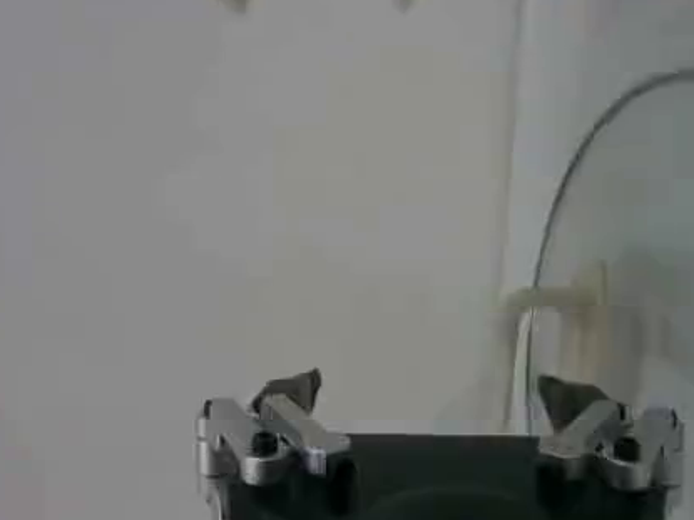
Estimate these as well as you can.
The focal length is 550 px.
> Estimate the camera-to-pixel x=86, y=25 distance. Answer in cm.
49.3 centimeters
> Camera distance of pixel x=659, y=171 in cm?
23.3 centimeters
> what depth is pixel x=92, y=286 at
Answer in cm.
52.6 centimeters
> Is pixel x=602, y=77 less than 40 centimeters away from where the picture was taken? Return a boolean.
true
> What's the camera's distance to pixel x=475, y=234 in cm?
50.1 centimeters
